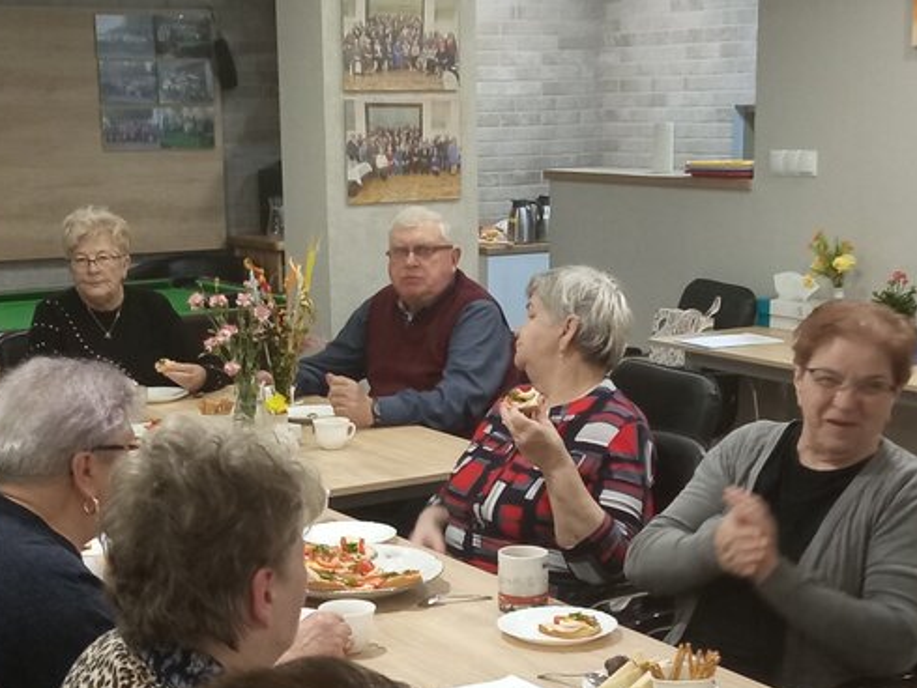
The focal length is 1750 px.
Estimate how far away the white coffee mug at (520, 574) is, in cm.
300.7
